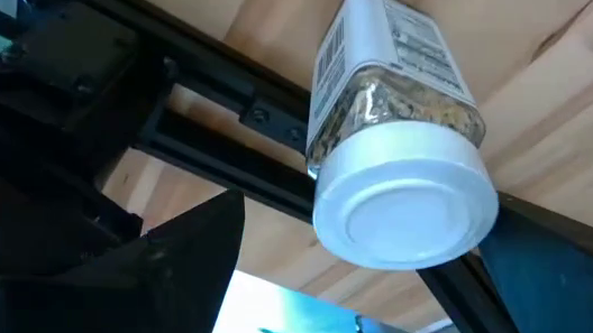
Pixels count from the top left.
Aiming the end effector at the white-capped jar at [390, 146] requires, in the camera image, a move up.
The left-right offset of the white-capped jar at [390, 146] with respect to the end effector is 0.6 centimeters right.
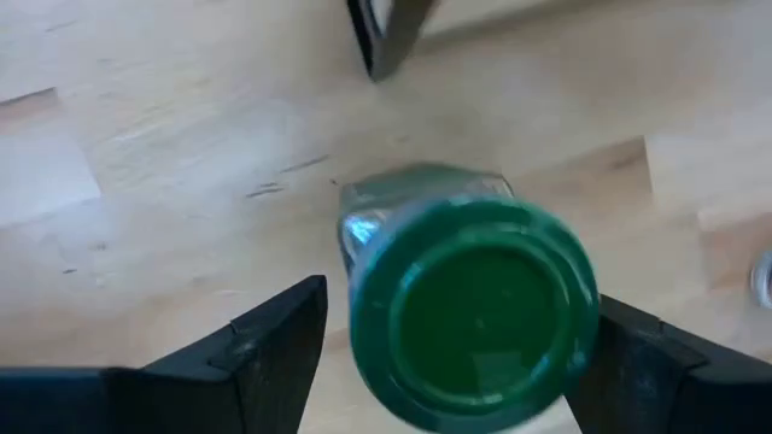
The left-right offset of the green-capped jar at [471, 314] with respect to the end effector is 0.4 centimeters right.
